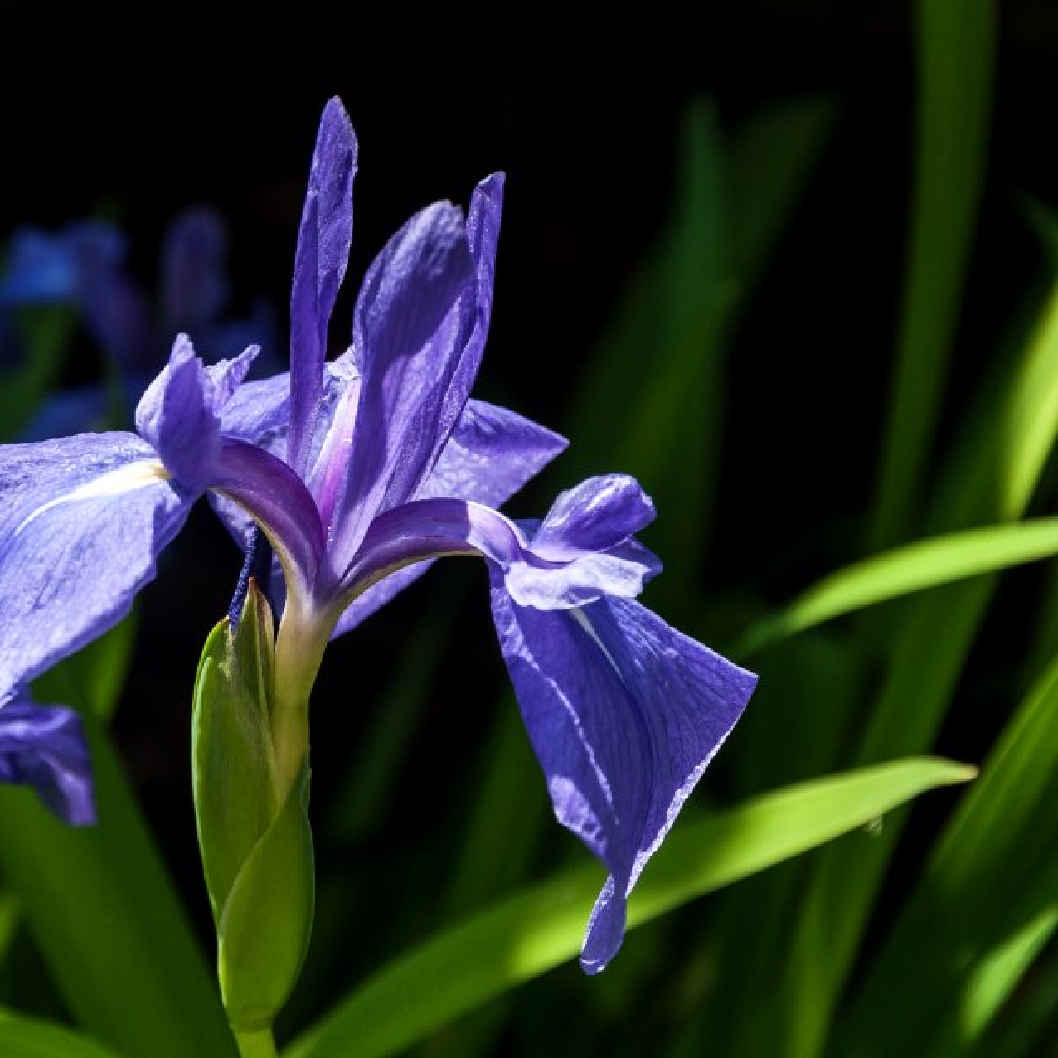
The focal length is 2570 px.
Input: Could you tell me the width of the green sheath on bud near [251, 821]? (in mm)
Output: My estimate is 14 mm.
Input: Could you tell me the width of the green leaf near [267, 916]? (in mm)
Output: My estimate is 12 mm.
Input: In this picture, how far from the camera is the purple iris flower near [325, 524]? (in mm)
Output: It's roughly 354 mm from the lens.
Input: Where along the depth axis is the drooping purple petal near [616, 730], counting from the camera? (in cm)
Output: Approximately 32.3 cm.
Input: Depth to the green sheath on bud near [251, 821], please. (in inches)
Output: Depth: 13.7 in.
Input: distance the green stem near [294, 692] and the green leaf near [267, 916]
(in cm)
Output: It's about 3.0 cm.
